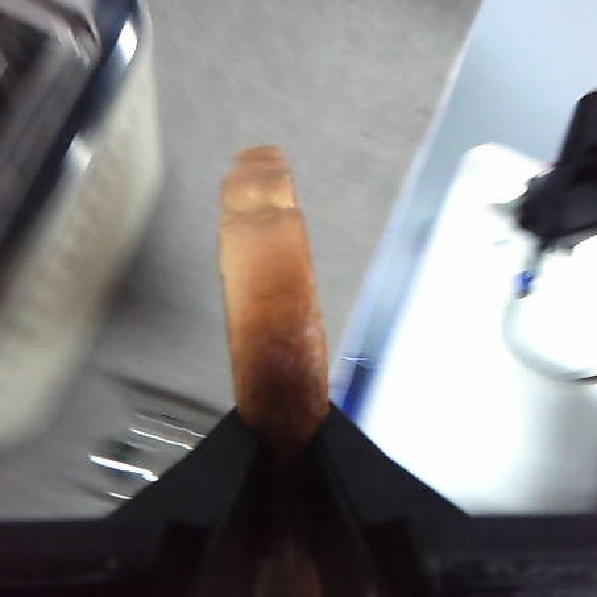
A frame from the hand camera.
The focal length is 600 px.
The physical width of the bread comes out to 0.6 inches.
The distance between the camera and the bread comes out to 3.9 inches.
